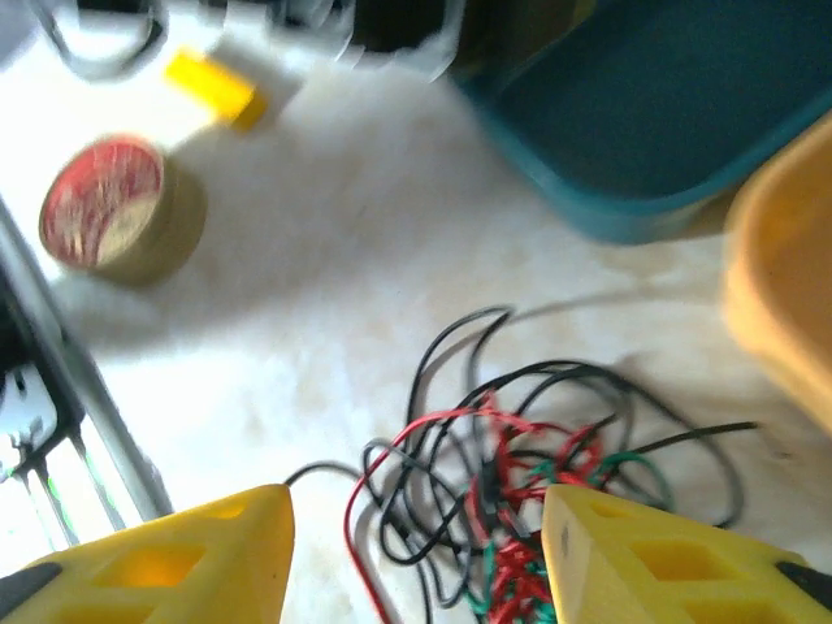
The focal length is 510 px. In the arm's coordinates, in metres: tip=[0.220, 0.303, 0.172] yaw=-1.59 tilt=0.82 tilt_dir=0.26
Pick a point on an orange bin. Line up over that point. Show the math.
Orange bin: pixel (778, 278)
Spot straight below the gripper: (510, 499)
Offset right in the image ≈ 0.128 m
Offset up in the image ≈ 0.095 m
Image right, in the arm's axes = (cos(yaw), sin(yaw)) = (cos(-1.59), sin(-1.59)) = (-0.019, -1.000)
Image up, in the arm's axes = (-sin(yaw), cos(yaw)) = (1.000, -0.019)
Move = offset right × image right + offset up × image up = 0.128 × (-0.019, -1.000) + 0.095 × (1.000, -0.019) = (0.093, -0.130) m
Goal = tip + move = (0.220, 0.303) + (0.093, -0.130) = (0.313, 0.173) m
Length of the move = √(0.093² + (-0.130)²) = 0.160 m
Lined up to begin with (within 0.02 m)? 0.160 ≥ 0.02, so no
